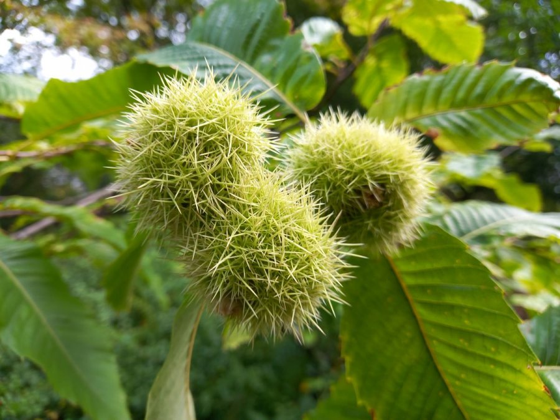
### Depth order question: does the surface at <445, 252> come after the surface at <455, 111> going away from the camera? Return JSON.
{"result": false}

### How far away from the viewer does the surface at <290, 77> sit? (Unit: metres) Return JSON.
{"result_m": 0.217}

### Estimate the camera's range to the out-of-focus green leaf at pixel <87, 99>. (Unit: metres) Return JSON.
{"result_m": 0.226}

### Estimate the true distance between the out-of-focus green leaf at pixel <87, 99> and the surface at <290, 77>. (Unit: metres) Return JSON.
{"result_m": 0.109}

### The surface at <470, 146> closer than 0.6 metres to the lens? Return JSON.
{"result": true}

